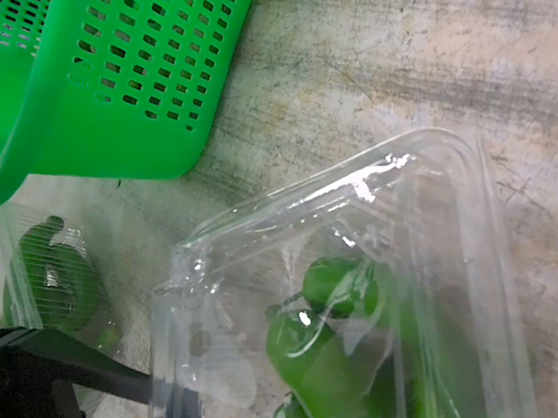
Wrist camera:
[INFO] camera range to the surface at (217,189) (millimeters): 310
[INFO] Distance (the surface at (217,189), the surface at (66,399)) (millimeters): 125
[INFO] the surface at (423,82) depth value (millimeters): 204
[INFO] the surface at (539,223) → the surface at (444,36) length (millimeters): 90
